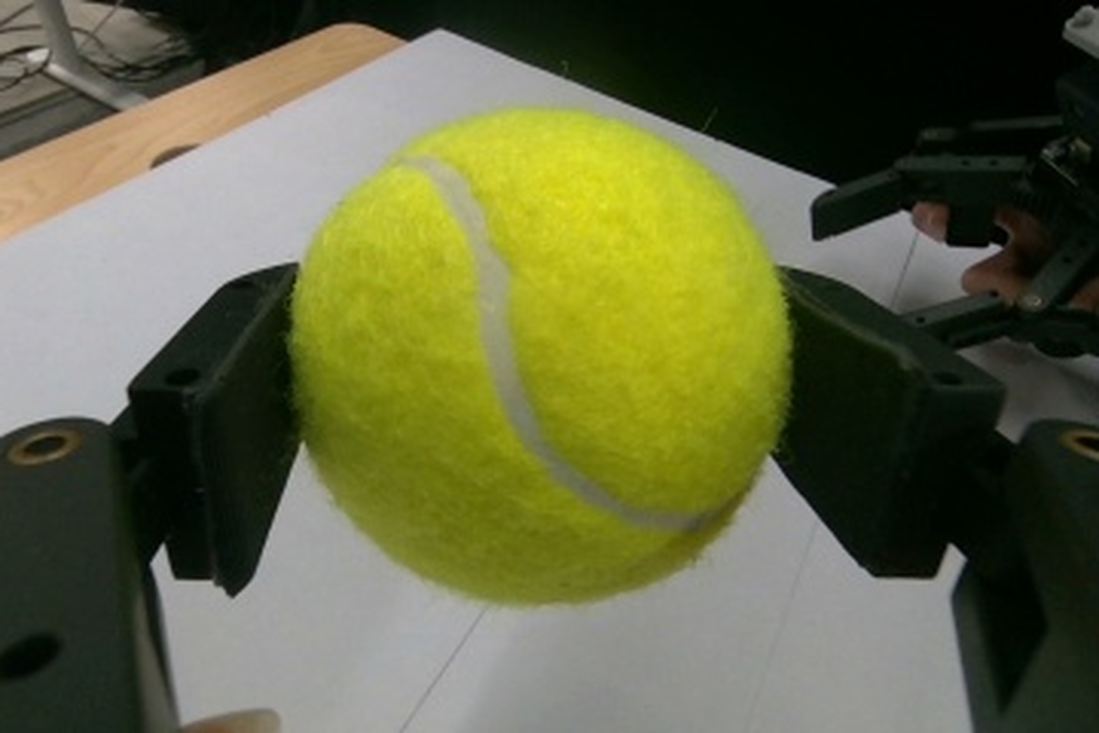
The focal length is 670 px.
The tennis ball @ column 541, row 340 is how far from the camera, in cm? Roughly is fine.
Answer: 6
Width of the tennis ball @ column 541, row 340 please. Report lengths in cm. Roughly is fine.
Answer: 5
